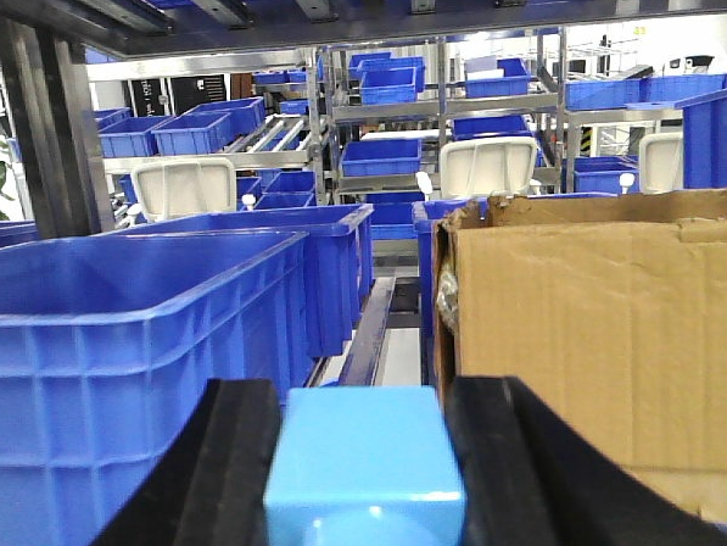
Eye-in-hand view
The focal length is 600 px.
In this image, is the light blue block at (365, 473) over 6 centimeters away from the camera?
a. No b. Yes
b
Distance from camera: which is greater, point (17, 433) or point (671, 362)?
a. point (17, 433) b. point (671, 362)
b
Could you tell me how far apart the blue bin at (128, 339) and point (678, 521) really are?
a. 109.4 centimeters b. 28.4 centimeters c. 55.7 centimeters
b
What is the distance between the camera and the blue bin at (128, 339)?
a. 30.9 centimeters b. 57.7 centimeters
a
Could you work out the distance between point (127, 29) and the cardboard box at (603, 339)?
a. 26.6 centimeters b. 96.1 centimeters c. 14.0 centimeters d. 50.6 centimeters
b
Is point (127, 29) or the cardboard box at (603, 339) the nearer one?
a. point (127, 29) b. the cardboard box at (603, 339)
b
Does the camera see point (560, 268) from a shorter distance than point (579, 479)?
a. No b. Yes
a
